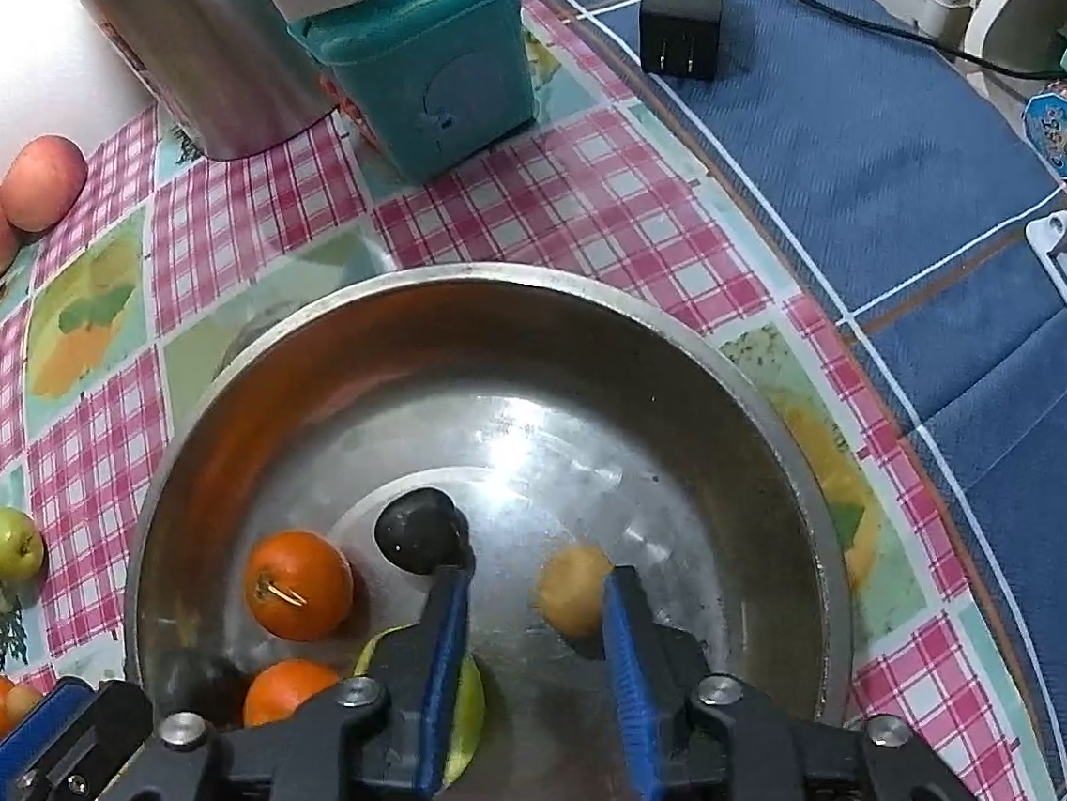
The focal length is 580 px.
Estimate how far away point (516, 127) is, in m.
0.230
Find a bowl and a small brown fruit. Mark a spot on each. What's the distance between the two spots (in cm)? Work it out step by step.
Bowl: at (495, 273), depth ~ 17.2 cm
Small brown fruit: at (574, 590), depth ~ 15.2 cm
Offset in the image plane ~ 9.4 cm
Depth offset = 17.2 - 15.2 = 2.0 cm
Straight-line distance = sqrt(offset in the image plane**2 + depth offset**2) = sqrt(9.4**2 + 2.0**2) = 9.6 cm
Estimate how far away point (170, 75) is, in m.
0.201
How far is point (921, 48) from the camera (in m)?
0.218
